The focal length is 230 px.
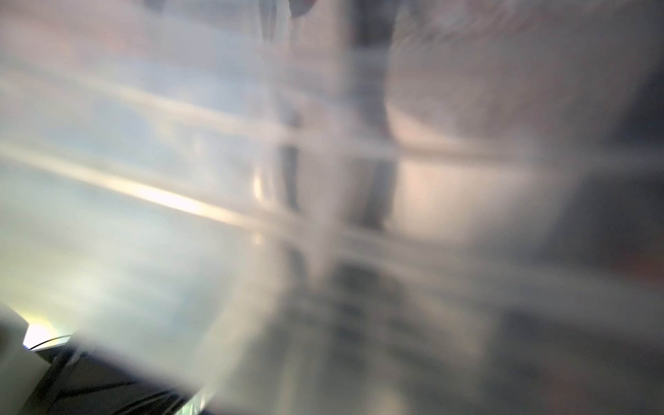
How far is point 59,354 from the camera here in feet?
0.481

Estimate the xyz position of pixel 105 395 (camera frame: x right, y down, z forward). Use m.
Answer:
(-0.140, 0.114, 0.144)

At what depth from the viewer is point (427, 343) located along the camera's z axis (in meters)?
0.154

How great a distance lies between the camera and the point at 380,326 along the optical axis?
0.547 feet

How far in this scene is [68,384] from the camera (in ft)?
0.448

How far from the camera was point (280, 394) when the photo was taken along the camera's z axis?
0.604ft

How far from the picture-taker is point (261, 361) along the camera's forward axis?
0.069 m

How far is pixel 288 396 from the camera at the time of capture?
186 millimetres

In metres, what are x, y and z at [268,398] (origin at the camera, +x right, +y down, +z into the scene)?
(-0.021, 0.063, 0.079)

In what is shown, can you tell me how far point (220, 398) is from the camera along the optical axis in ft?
0.618

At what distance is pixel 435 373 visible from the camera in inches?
6.02

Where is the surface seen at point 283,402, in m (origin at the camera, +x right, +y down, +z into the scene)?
(-0.039, 0.152, 0.187)
